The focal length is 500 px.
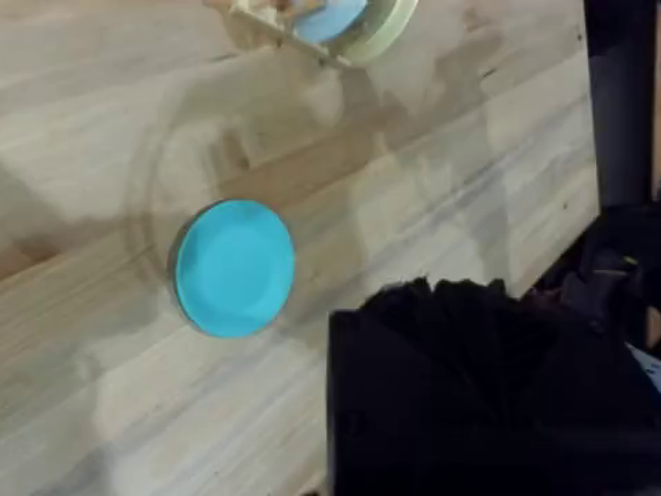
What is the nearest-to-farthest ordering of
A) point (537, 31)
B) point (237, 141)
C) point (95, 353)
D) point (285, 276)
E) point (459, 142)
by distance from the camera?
1. point (95, 353)
2. point (237, 141)
3. point (285, 276)
4. point (459, 142)
5. point (537, 31)

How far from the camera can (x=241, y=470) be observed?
0.443 metres

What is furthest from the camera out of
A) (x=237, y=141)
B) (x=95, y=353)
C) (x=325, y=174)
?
(x=325, y=174)

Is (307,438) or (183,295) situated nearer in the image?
(183,295)

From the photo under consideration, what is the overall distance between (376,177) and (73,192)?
30.3 centimetres

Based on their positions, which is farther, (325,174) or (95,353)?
(325,174)

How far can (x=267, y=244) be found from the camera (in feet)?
1.424

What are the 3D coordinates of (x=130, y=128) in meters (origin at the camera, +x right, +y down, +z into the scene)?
(-0.143, -0.085, 0.354)

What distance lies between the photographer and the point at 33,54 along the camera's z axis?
0.309 meters

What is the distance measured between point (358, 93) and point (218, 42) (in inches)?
6.37

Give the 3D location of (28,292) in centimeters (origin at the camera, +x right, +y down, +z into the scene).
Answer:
(-19.4, 2.9, 31.6)

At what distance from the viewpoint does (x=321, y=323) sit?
1.632ft

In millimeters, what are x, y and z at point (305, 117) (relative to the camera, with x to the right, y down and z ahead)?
(-24, -120, 462)

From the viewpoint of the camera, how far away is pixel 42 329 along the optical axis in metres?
0.323

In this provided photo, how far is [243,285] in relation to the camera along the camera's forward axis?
420 mm

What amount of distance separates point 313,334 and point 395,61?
0.302 metres

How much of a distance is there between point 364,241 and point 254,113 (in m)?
0.181

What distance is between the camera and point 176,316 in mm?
388

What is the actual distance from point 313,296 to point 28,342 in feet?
0.805

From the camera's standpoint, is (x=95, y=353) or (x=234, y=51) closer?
(x=95, y=353)

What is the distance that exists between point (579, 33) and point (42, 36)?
2.738ft

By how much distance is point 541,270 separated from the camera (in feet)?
2.714

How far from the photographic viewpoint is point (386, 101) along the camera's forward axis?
536 millimetres
